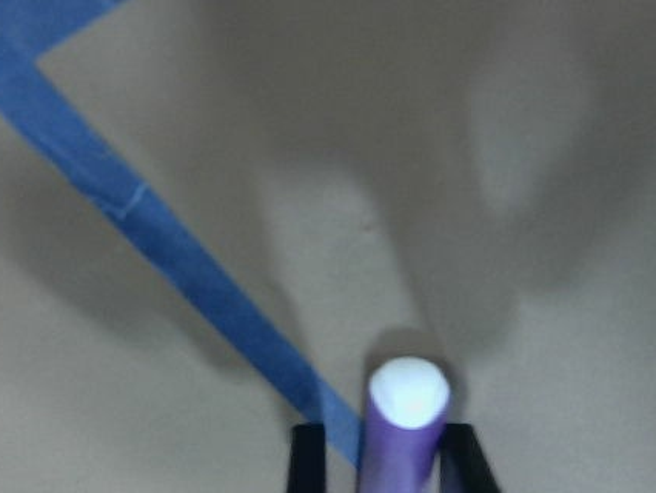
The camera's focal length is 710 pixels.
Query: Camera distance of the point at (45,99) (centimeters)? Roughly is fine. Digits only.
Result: 11
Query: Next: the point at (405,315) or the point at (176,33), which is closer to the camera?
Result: point at (176,33)
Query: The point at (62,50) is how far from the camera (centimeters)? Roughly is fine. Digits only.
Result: 10
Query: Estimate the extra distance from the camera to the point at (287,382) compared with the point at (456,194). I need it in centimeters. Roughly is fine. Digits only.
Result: 3
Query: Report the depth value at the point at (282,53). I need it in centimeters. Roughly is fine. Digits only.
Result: 10
